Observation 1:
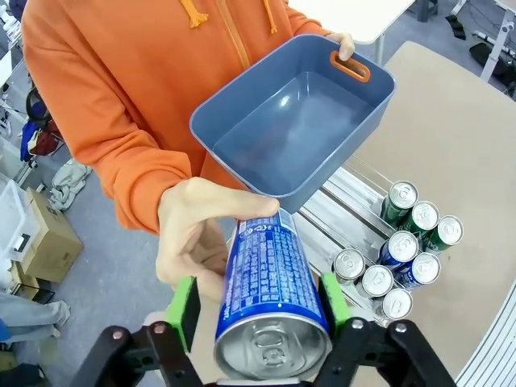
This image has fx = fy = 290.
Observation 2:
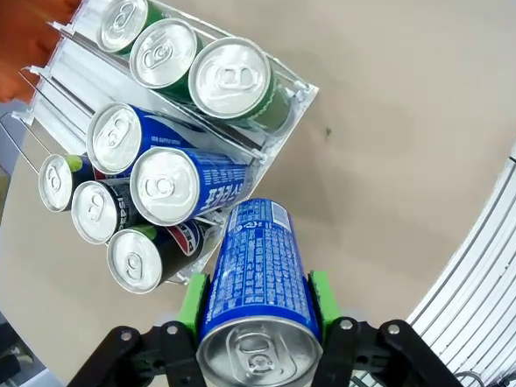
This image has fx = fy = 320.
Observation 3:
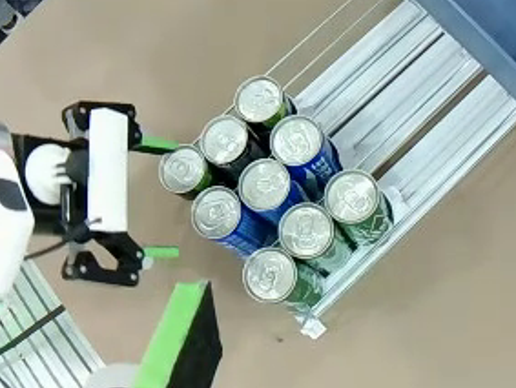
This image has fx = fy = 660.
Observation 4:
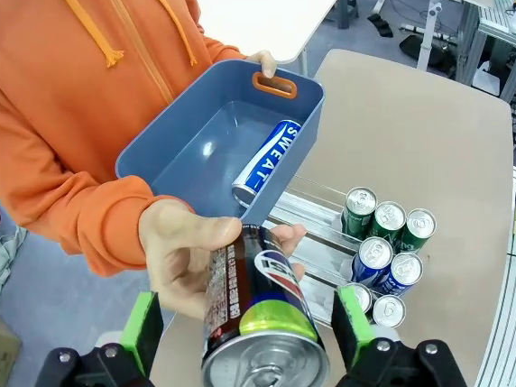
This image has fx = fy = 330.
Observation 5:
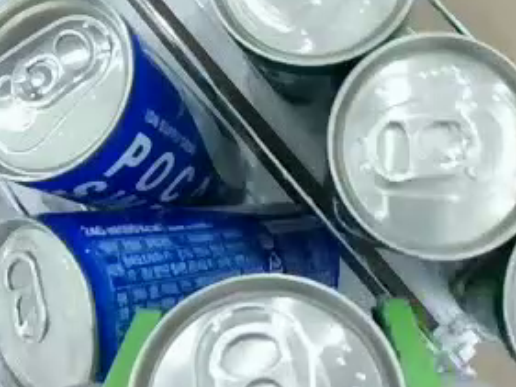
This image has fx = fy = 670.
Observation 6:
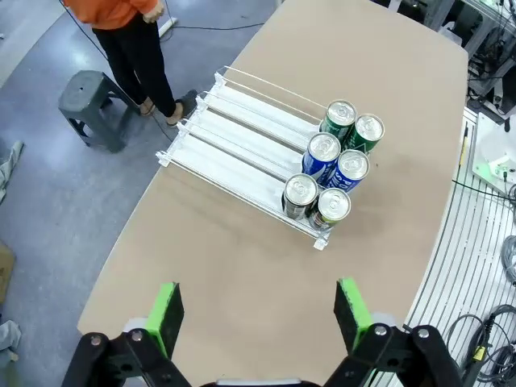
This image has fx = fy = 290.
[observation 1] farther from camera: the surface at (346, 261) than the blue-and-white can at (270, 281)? Yes
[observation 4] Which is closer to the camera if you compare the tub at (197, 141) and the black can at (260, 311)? The black can
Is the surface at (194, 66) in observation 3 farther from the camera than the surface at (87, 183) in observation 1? No
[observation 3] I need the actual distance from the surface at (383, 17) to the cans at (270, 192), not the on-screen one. 12.1 inches
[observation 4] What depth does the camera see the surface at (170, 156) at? 19.3 inches
